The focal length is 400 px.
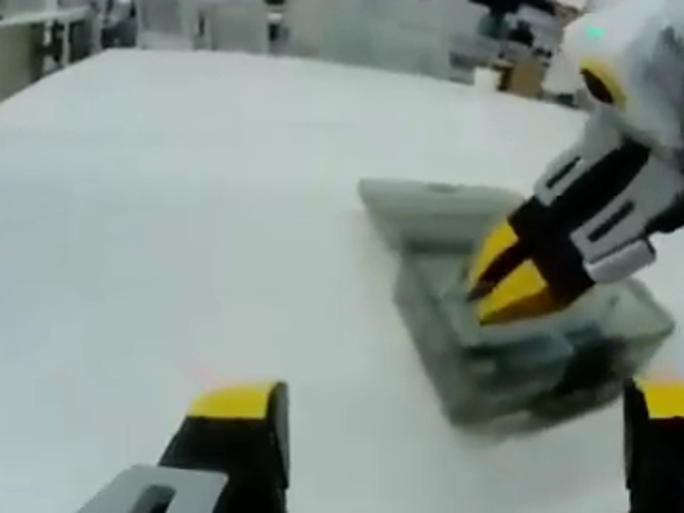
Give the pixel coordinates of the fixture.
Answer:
(521, 322)

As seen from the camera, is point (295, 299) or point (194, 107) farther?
point (194, 107)

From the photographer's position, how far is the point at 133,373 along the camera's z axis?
20.0cm

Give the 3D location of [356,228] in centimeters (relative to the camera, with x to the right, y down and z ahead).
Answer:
(1.2, -2.4, 35.1)

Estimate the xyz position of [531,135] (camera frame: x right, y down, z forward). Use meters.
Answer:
(0.379, -0.246, 0.730)

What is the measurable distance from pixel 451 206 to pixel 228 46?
1.860 metres

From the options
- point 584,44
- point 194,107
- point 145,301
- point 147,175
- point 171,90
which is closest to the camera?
point 584,44

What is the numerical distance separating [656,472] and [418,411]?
0.154 metres

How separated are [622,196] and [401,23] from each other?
123.2 cm

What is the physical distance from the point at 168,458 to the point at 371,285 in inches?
8.82

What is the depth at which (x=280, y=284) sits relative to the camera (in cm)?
28.1

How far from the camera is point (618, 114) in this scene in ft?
0.448

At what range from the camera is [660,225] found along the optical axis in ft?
0.444

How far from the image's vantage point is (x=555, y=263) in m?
0.170

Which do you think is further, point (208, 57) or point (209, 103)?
point (208, 57)

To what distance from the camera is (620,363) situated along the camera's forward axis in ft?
0.649

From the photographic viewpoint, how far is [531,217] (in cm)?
19.6

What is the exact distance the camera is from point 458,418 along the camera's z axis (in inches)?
7.86
